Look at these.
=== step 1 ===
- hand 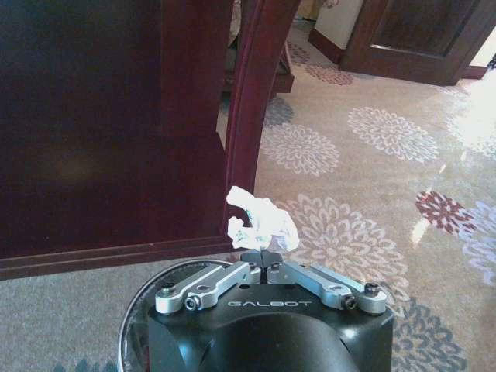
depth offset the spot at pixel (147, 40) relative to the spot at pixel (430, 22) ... -101.3 cm
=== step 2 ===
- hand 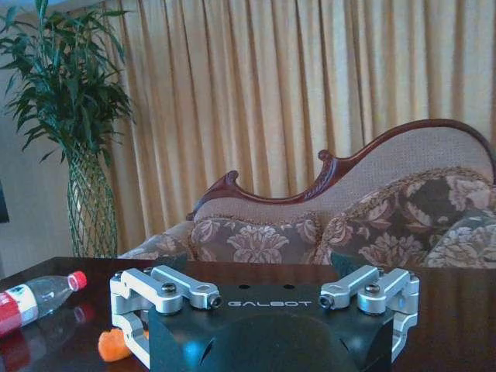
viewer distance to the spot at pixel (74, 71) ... 192.1 cm
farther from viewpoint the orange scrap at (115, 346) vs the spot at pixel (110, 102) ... The spot at pixel (110, 102)
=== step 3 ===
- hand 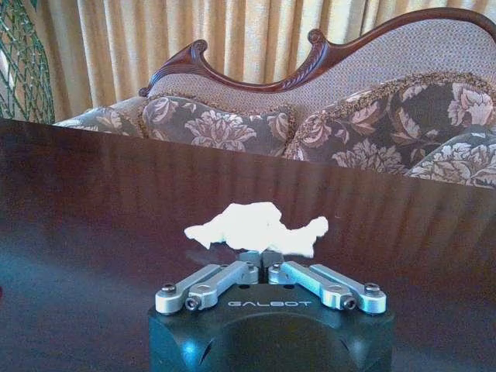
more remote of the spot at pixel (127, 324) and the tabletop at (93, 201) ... The tabletop at (93, 201)
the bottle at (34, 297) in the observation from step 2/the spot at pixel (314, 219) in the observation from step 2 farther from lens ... The spot at pixel (314, 219) in the observation from step 2
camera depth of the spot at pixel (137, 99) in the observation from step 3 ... 159.9 cm
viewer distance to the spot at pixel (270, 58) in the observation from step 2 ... 220.9 cm
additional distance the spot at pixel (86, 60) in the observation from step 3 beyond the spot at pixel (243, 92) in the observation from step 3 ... 68.3 cm
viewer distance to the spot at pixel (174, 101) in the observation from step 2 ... 249.4 cm
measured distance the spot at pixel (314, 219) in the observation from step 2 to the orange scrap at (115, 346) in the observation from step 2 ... 134.1 cm
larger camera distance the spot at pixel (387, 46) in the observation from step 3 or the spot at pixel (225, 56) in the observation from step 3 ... The spot at pixel (225, 56) in the observation from step 3
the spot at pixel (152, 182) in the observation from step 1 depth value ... 83.0 cm
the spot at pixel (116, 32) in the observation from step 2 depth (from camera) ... 250.7 cm
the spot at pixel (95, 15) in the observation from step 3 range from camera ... 208.4 cm
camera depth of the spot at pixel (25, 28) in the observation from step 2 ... 249.5 cm
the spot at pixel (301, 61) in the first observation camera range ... 192.8 cm
